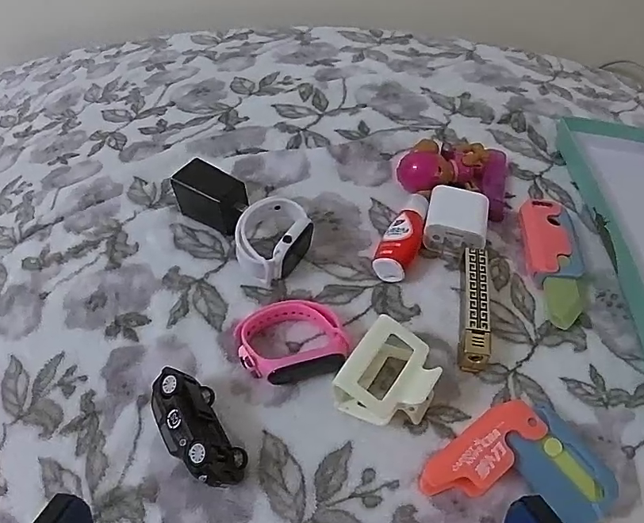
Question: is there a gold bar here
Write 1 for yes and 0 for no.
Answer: 1

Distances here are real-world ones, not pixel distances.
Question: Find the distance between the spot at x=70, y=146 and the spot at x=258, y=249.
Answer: 12.1 inches

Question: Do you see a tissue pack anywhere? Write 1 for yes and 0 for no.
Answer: 0

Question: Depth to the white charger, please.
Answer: 12.5 inches

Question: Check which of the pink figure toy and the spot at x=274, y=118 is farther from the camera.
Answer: the spot at x=274, y=118

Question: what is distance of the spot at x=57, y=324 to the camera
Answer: 12.2 inches

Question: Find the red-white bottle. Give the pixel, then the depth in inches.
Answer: x=399, y=240, 12.3 inches

